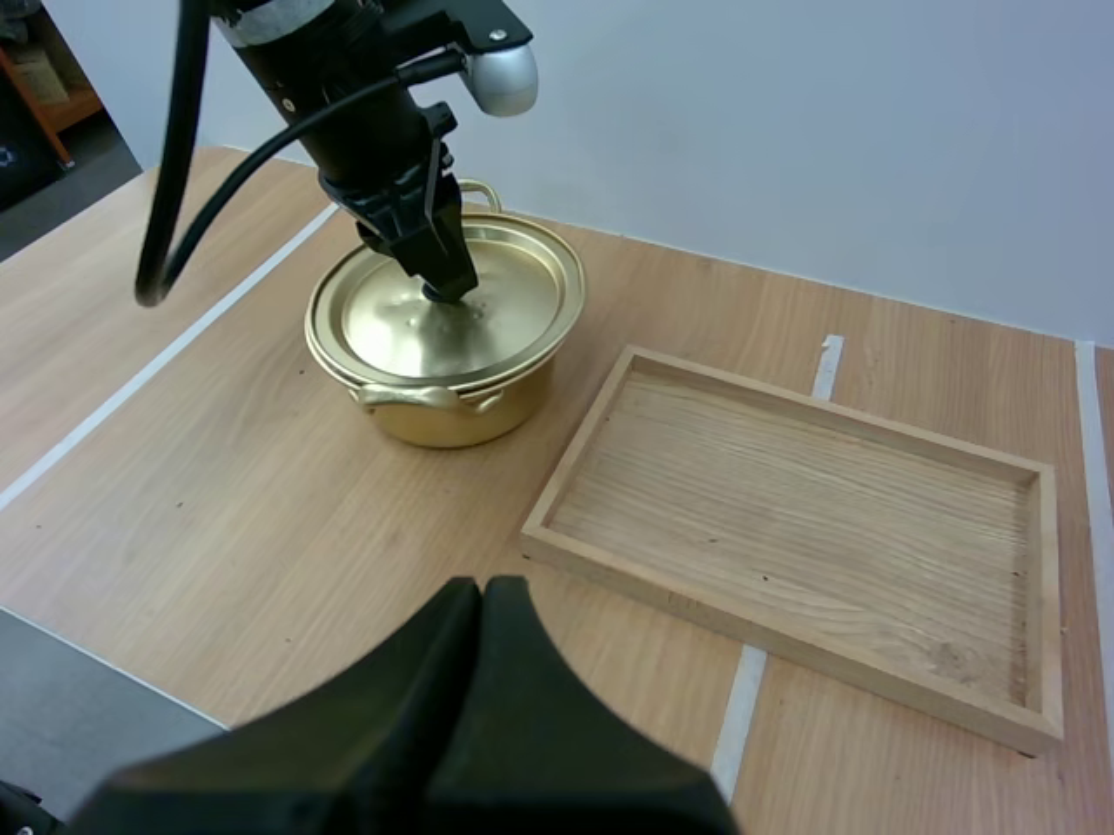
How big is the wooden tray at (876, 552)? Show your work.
Actual span ≈ 25.9 cm
Edge pixels: (579, 429), (1057, 617)
Apparent span = √((1057 - 579)² + (617 - 429)²) = 514 px
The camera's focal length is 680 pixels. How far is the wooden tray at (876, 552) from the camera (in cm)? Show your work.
Distance = focal length × actual span / apparent span = 680 × 25.9 / 514 = 34.3 cm
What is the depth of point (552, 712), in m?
0.070
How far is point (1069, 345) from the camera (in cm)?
47.6
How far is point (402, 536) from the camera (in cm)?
38.9
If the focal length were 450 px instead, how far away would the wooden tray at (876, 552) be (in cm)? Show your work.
Distance = focal length × actual span / apparent span = 450 × 25.9 / 514 = 22.7 cm
